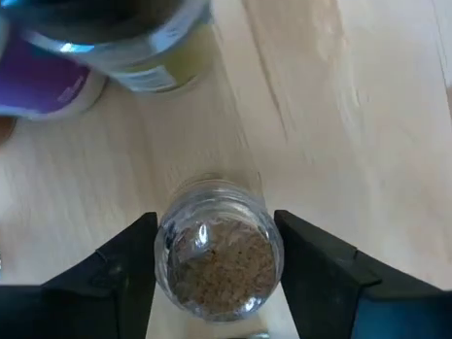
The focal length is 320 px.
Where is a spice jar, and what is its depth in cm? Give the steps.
Pixel: (219, 241)
Opposite edges: (163, 216), (273, 289)
Size in the image = √((273 − 163)² + (289 − 216)²) = 132 px
True size ≈ 3.6 cm
Depth = focal length × true size ÷ size in the image = 320 × 3.6 ÷ 132 = 8.7 cm
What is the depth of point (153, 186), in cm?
14.1
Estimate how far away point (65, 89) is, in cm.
10.6
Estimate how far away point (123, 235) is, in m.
0.083
